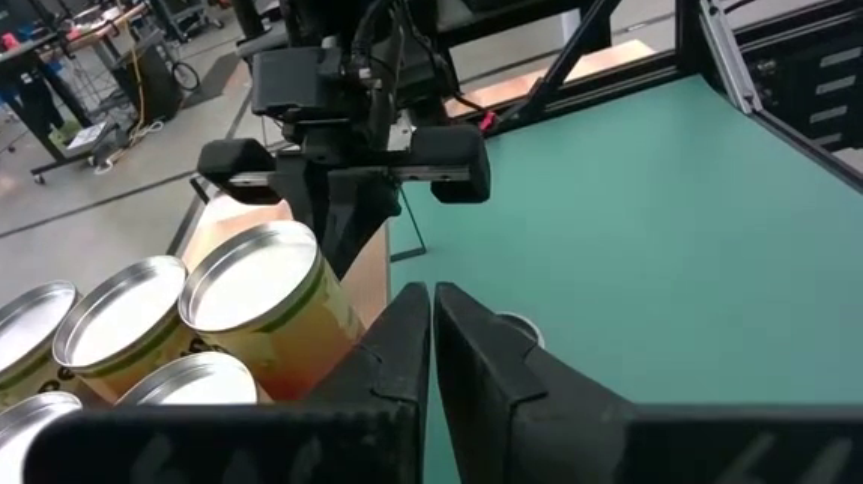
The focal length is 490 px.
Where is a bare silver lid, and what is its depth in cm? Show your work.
Location: (253, 272)
Edge pixels: (181, 318), (312, 235)
Span in the image = sqrt((312 - 181)^2 + (318 - 235)^2) = 155 px
True span ≈ 6.6 cm
Depth = focal length * true span / span in the image = 490 * 6.6 / 155 = 20.9 cm
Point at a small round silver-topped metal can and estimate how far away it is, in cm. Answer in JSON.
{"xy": [206, 379], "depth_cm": 17.2}
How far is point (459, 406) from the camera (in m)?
0.081
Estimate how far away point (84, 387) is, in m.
0.241
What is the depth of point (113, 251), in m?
2.659
